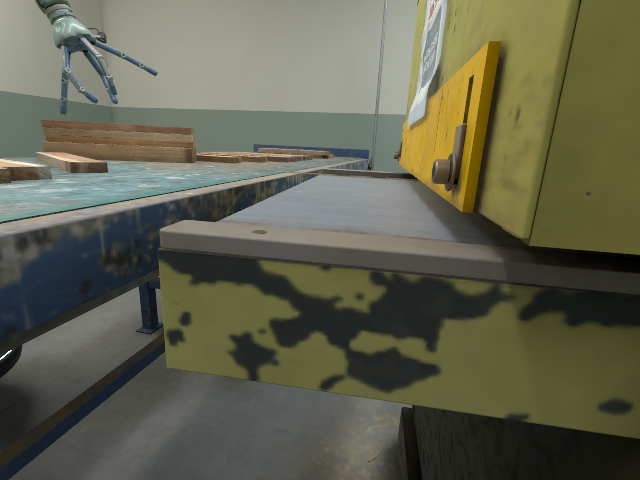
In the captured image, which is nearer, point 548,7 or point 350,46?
point 548,7

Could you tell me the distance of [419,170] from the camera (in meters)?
0.422

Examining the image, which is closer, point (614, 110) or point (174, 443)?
point (614, 110)

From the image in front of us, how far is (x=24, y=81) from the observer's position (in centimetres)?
317.6

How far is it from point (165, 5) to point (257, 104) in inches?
56.10

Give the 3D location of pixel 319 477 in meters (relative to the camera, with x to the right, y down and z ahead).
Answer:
(-0.001, 0.647, 0.944)

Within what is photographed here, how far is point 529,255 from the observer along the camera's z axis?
195 mm

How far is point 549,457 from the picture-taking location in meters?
0.305

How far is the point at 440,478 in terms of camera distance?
2.164ft

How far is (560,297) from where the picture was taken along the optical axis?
0.603 feet

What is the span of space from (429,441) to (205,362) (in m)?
0.738

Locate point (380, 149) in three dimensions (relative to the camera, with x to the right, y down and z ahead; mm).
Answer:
(608, -910, 3483)

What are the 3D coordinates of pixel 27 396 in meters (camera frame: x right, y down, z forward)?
(-0.997, 0.534, 1.181)

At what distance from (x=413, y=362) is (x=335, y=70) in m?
3.644

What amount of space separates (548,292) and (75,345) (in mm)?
1792

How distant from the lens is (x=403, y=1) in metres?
3.124

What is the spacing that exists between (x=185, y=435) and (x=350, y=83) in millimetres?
3249

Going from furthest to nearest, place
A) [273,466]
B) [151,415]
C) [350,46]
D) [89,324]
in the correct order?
[350,46]
[89,324]
[151,415]
[273,466]

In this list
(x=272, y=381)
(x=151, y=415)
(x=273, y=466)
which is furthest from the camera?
(x=151, y=415)

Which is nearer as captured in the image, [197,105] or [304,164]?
[304,164]

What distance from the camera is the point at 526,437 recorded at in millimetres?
348

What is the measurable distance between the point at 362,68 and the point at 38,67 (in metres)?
3.075

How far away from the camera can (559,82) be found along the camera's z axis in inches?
5.04
